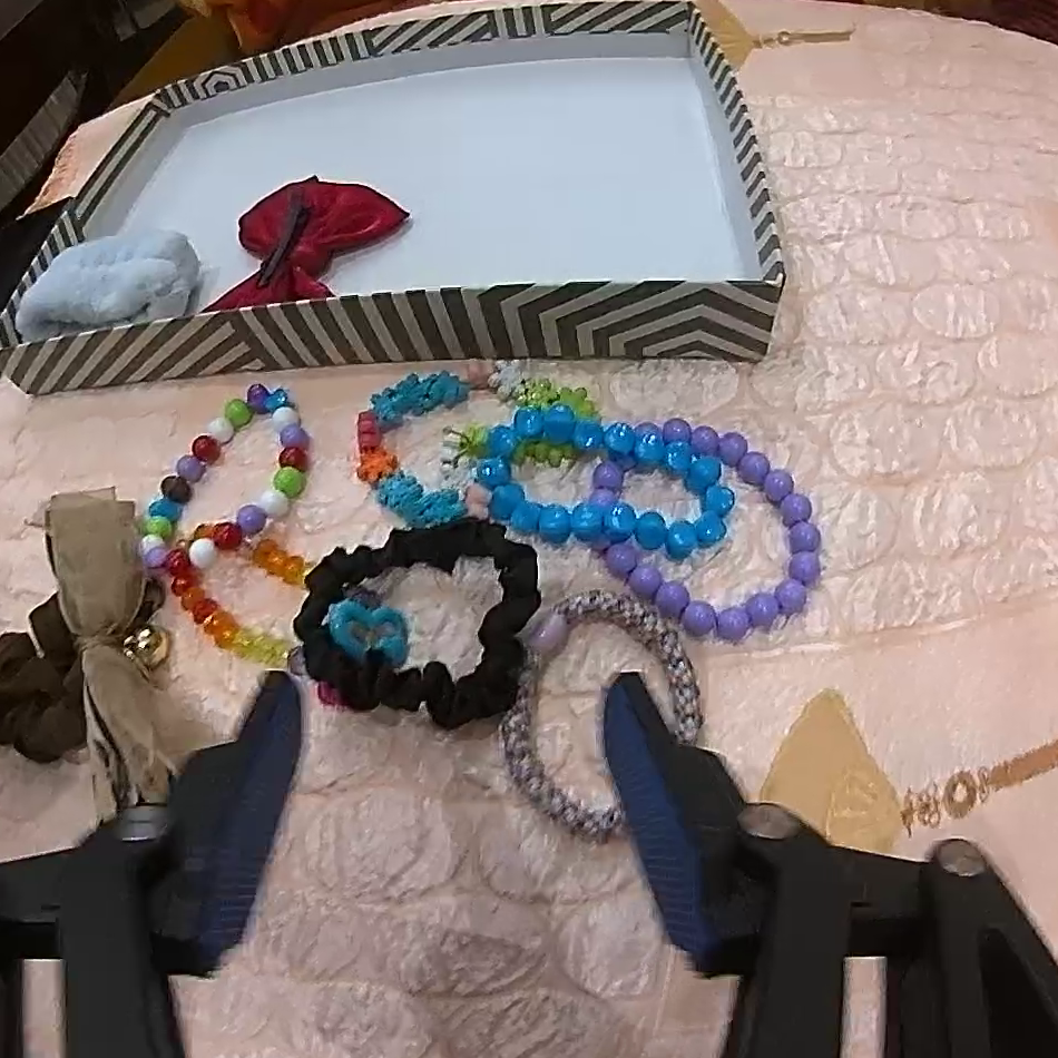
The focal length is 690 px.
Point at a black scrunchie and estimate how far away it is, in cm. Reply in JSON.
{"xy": [369, 681], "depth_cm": 17.0}
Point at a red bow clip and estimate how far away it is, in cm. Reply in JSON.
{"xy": [307, 224], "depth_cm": 26.4}
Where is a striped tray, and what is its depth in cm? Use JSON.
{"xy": [518, 319], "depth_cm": 20.3}
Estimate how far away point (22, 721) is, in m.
0.190
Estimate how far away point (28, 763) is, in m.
0.198
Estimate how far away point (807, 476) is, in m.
0.183
